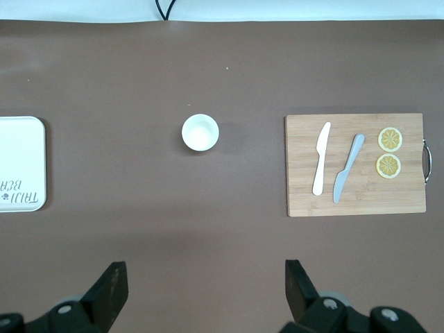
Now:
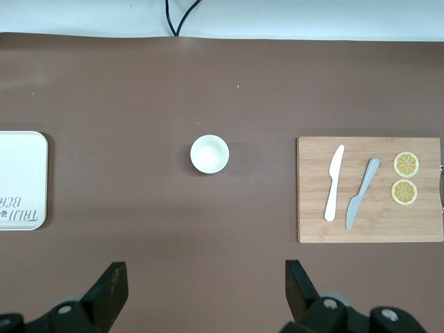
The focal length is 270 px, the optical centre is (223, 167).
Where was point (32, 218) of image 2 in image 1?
[33, 200]
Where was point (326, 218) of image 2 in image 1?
[314, 193]
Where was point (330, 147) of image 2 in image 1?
[317, 124]
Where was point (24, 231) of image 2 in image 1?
[25, 212]
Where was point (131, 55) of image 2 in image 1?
[122, 40]
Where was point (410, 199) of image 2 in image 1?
[394, 172]
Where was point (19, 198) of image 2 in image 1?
[19, 181]
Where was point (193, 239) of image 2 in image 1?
[187, 216]
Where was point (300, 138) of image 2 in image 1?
[288, 116]
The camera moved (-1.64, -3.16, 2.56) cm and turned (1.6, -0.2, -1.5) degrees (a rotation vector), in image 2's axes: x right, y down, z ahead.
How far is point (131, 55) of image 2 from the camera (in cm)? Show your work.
In image 1: (122, 40)
Lens distortion: small
Corrected for the turn = (122, 40) rotated by (-1.6, 0.2, 1.5) degrees = (128, 47)
Disparity in y = 47 - 55 = -8 px, too small to triangulate
Estimated depth ≈ 62.0 cm
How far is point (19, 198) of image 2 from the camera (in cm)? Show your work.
In image 1: (19, 181)
Lens distortion: small
Corrected for the turn = (19, 181) rotated by (-1.6, 0.2, 1.5) degrees = (20, 183)
Disparity in y = 183 - 198 = -15 px
Pixels from centre = 183 - 167 = 16 px
Depth = (focal length * move down - pixels from centre * move ahead) / disparity = (270 * (-3.16) - 16 * 2.56) / (-15) = (-853.2 - 40.96) / (-15) = -894.16 / (-15) = 59.6 cm
